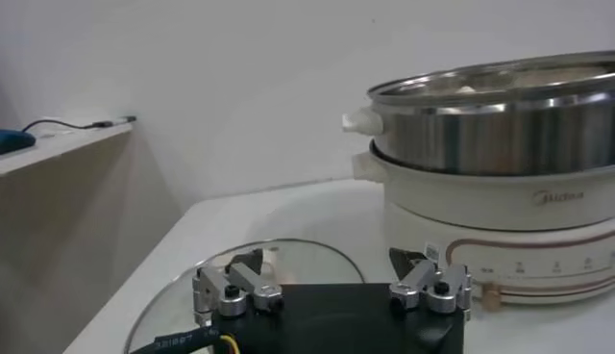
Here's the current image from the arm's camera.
sensor-to-steamer near (501, 115) distance (metres)	0.254
